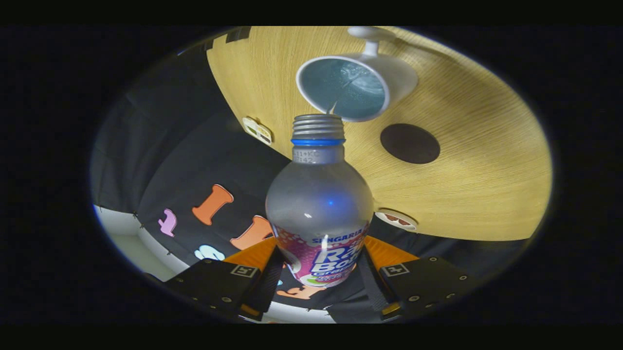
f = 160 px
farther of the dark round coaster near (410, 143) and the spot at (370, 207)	The dark round coaster near (410, 143).
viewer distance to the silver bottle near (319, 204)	77 millimetres.
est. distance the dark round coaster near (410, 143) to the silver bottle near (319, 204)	183 millimetres.
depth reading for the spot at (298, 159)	87 millimetres.
